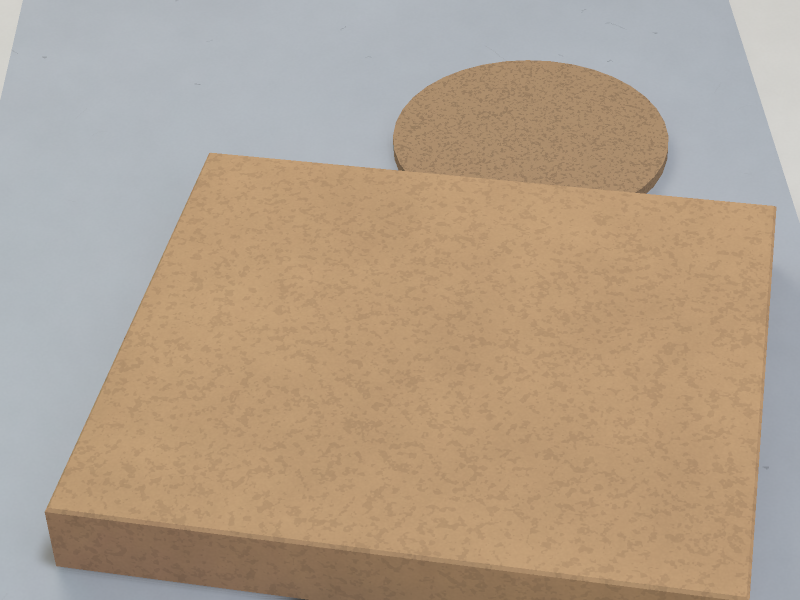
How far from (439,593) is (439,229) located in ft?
0.418

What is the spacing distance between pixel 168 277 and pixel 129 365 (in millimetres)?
37

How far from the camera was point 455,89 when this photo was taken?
2.063ft

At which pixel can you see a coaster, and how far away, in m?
(534, 128), 0.611 m

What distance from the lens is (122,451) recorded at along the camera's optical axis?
1.565 feet

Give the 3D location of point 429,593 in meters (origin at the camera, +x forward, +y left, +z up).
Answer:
(0.455, -0.007, -0.071)

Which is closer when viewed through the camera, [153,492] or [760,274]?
[153,492]

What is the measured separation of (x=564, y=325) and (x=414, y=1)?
8.22 inches

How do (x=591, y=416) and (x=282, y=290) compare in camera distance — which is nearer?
(x=591, y=416)

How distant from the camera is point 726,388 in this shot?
0.489 m

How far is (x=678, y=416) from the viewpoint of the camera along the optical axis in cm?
48.2

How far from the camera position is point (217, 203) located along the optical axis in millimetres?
555

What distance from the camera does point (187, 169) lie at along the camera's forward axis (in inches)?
23.82

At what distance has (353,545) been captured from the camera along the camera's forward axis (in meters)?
0.451

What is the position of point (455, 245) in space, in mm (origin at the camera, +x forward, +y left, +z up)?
(537, -16, 16)

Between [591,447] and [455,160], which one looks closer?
[591,447]

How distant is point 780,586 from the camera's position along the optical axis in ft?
1.528

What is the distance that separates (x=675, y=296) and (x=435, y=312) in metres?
0.066
